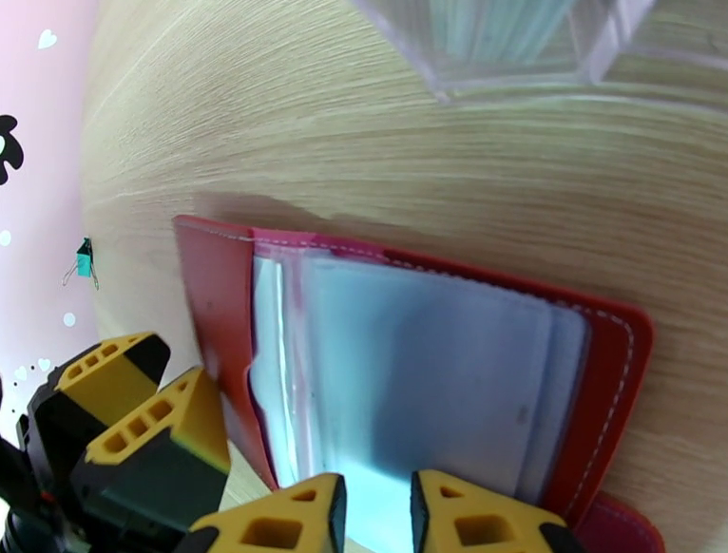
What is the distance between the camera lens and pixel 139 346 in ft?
0.57

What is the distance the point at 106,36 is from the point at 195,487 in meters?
0.42

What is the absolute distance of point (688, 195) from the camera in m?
0.05

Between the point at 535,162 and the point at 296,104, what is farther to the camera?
the point at 296,104

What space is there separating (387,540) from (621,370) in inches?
3.56

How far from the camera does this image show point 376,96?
8.5 centimetres

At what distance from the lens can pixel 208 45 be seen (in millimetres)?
132

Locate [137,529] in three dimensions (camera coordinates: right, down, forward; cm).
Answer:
(-8.3, 9.0, 10.2)

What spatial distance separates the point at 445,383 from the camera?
3.14 inches

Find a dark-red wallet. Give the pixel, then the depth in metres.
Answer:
[613,371], 0.057 metres

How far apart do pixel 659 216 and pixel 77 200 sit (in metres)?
0.63

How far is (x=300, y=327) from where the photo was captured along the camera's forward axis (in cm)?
10.6

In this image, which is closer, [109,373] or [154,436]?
[154,436]

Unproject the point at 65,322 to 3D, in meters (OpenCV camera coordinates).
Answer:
(-0.463, 0.066, 0.476)

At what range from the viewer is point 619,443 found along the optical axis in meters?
0.06

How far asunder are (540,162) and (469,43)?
2.8cm

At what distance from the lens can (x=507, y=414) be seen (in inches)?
2.82

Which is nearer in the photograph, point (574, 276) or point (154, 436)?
point (574, 276)

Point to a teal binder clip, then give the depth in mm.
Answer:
(81, 261), 386 mm
